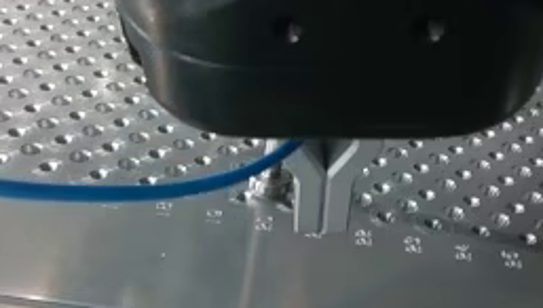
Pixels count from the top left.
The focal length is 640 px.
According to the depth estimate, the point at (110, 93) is 0.312 m from the camera.
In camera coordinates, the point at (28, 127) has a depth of 0.280 m.
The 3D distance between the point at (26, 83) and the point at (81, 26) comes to 0.068 m.
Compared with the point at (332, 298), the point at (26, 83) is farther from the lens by 0.086 m.
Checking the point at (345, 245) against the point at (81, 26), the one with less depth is the point at (345, 245).
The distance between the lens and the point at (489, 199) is 0.285 m.
